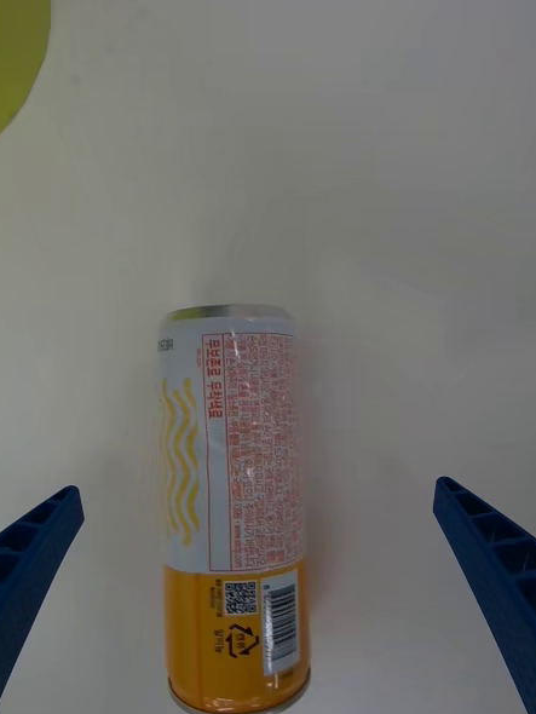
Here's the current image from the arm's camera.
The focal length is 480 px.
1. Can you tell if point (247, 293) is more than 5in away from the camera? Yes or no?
Yes
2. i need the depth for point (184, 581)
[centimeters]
Maybe 15.6cm.
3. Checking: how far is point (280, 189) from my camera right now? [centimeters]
Somewhere near 20.6cm.
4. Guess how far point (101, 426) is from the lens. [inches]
It's about 8.6in away.
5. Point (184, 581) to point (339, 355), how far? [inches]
It comes to 4.0in.
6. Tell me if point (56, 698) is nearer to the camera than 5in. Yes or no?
No
